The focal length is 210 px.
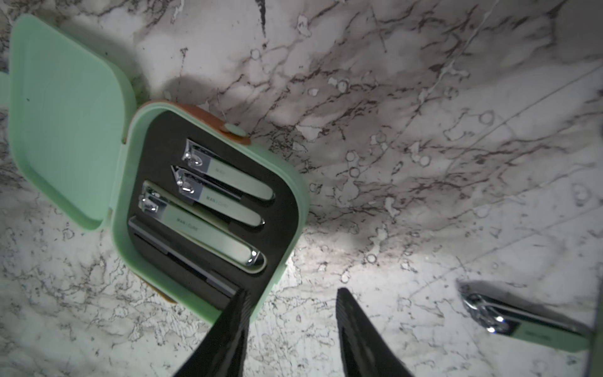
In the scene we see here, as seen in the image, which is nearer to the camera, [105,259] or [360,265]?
[360,265]

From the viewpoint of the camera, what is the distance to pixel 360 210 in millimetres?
115

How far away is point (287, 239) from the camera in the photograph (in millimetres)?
107

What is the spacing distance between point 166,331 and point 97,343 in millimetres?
89

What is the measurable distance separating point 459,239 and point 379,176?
1.96 inches

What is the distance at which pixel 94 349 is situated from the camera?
199 mm

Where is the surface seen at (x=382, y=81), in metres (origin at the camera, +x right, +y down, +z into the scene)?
(0.042, -0.045, 0.100)

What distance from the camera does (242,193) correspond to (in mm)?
110

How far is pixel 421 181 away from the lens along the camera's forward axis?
105 millimetres

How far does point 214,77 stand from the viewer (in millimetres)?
118

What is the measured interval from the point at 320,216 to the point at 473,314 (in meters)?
0.089

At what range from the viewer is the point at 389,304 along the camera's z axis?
12.3 cm

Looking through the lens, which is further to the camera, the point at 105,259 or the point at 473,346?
the point at 105,259

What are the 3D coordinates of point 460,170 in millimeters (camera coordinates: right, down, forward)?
(79, -6, 101)

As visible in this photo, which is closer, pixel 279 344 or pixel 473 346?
pixel 473 346

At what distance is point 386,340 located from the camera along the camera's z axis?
0.128m

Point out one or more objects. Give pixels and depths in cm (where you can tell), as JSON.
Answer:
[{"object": "lid", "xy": [65, 123], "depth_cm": 14.9}, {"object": "open case", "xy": [297, 196]}, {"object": "bench", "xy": [424, 162], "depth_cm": 10.3}]

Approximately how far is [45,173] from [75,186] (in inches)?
1.18
